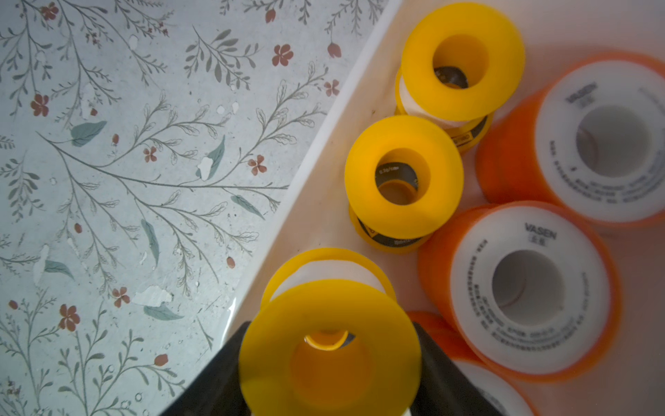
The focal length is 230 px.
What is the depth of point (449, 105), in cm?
11.8
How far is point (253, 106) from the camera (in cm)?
17.7
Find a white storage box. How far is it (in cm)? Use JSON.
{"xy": [569, 29], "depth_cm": 15.4}
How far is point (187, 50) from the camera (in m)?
0.185
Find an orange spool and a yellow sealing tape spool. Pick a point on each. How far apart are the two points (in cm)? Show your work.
Orange spool: pixel (518, 275), depth ≈ 12.1 cm
Yellow sealing tape spool: pixel (405, 153), depth ≈ 12.3 cm
Difference across the image ≈ 8.3 cm
Depth difference = 12.3 - 12.1 = 0.2 cm
Distance = √(difference across the image² + depth difference²) = √(8.3² + 0.2²) = 8.3 cm
